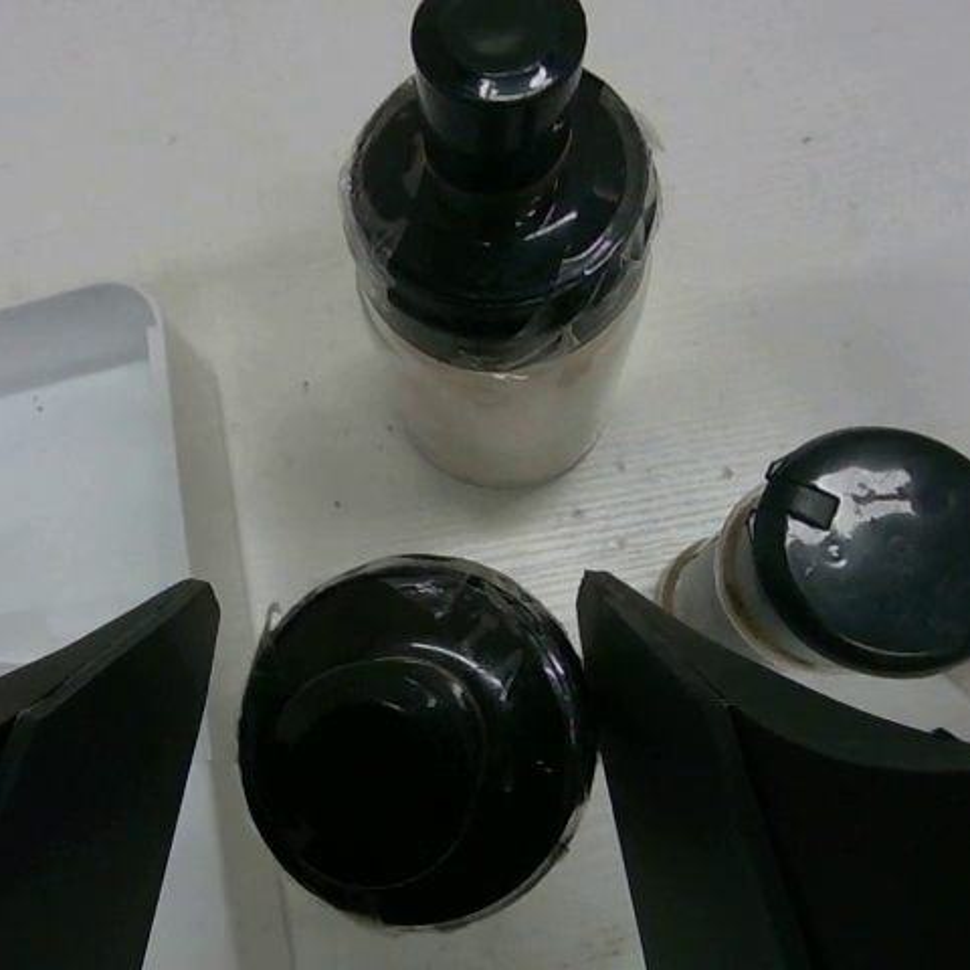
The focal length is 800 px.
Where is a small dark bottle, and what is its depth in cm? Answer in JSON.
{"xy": [421, 746], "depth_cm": 8.7}
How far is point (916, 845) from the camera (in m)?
0.05
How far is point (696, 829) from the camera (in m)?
0.09
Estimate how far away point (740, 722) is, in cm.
7.9
